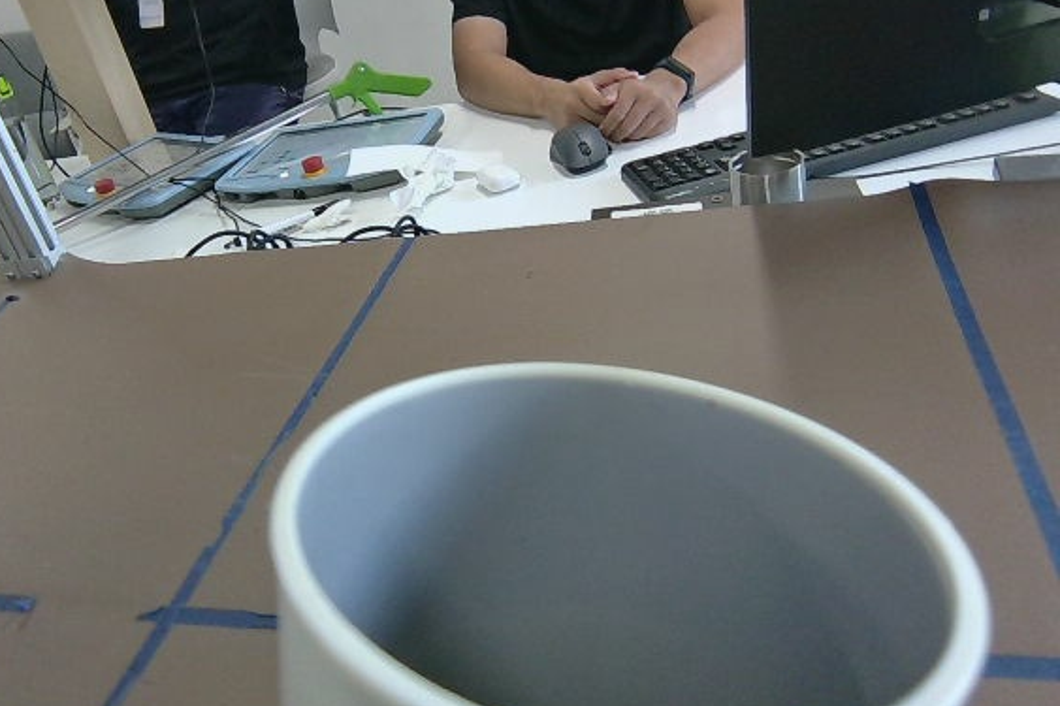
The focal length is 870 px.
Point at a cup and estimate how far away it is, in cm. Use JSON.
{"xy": [626, 543], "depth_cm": 12.7}
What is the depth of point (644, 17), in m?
1.428
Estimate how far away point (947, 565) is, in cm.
9.7
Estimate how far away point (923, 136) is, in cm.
89.4
